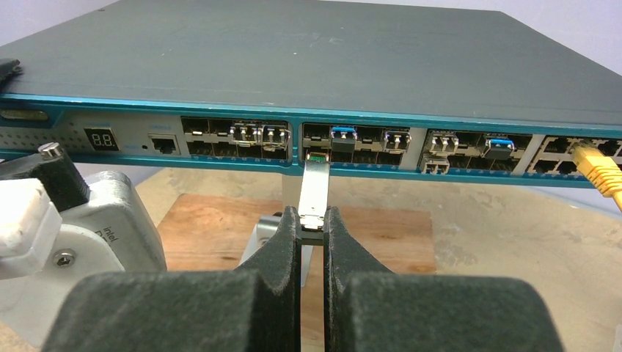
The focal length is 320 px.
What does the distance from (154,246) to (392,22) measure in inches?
11.98

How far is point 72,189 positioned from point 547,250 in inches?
21.15

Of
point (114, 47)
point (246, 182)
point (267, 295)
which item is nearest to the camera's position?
point (267, 295)

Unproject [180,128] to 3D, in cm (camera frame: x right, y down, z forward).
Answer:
(-7.4, -2.8, 17.4)

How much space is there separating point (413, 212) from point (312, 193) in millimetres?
391

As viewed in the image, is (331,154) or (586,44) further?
(586,44)

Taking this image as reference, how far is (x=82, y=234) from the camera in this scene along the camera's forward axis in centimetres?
9.1

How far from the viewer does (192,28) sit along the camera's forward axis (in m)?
0.272

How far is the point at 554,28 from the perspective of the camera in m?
0.426

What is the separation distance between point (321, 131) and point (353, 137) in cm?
2.0

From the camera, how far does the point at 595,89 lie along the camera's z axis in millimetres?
204

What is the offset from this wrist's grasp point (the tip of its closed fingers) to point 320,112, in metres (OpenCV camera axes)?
(0.004, -0.061, 0.015)

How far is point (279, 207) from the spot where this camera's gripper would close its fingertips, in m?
0.394

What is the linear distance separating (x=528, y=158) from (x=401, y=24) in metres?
0.196

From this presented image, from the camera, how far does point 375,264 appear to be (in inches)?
3.45

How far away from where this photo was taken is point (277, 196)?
57.2cm

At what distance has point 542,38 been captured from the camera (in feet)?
0.954

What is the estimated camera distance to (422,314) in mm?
32

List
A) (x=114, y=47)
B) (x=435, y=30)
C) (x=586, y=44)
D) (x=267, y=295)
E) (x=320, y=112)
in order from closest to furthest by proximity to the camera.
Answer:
(x=267, y=295)
(x=320, y=112)
(x=114, y=47)
(x=435, y=30)
(x=586, y=44)

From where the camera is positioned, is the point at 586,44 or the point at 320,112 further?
the point at 586,44

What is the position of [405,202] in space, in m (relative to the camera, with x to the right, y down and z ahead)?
(0.150, 0.036, 0.537)

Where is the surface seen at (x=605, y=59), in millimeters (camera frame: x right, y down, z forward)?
(379, -158, 414)

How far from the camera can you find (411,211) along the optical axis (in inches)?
19.90

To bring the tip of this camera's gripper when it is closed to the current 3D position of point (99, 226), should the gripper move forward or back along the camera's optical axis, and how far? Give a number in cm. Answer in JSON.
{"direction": "back", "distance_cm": 5.2}

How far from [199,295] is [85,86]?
19.3 cm

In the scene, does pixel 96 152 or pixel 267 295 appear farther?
pixel 96 152

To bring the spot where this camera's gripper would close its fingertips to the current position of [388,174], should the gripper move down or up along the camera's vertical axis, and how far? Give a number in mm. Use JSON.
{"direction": "up", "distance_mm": 30}
